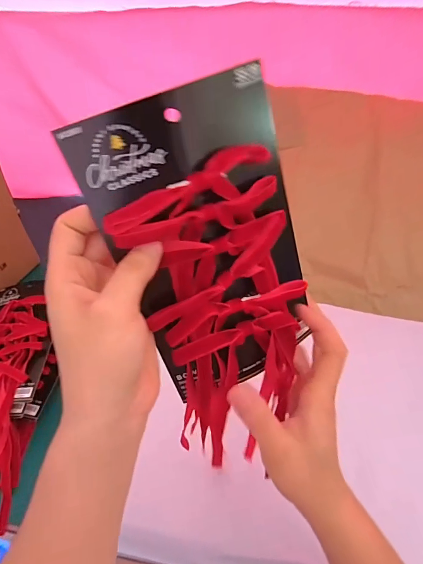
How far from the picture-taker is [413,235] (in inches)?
21.52

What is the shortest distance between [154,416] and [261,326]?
0.19 m

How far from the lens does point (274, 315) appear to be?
0.825 feet

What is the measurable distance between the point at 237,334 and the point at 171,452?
199mm

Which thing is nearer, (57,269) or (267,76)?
(57,269)

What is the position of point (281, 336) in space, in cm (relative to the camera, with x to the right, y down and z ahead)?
(5.2, 4.1, 26.4)

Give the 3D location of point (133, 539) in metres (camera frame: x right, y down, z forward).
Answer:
(-0.076, 0.252, 0.348)

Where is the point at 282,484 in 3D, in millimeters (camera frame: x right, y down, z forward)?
(49, 140, 246)

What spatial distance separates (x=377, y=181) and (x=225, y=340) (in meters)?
0.46

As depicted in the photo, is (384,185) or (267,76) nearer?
(384,185)

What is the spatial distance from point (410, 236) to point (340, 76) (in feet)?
1.63

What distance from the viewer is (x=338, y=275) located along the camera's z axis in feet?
1.91

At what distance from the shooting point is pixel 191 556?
13.85 inches

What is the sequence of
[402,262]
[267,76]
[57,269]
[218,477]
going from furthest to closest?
[267,76]
[402,262]
[218,477]
[57,269]

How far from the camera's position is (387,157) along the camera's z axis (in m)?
0.57

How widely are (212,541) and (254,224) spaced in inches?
12.71

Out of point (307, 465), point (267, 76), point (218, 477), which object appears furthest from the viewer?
point (267, 76)

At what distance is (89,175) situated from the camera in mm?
195

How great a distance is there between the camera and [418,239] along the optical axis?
0.54 metres

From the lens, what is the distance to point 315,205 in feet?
1.92

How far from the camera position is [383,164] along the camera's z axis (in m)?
0.57

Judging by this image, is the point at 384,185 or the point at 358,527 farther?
the point at 384,185
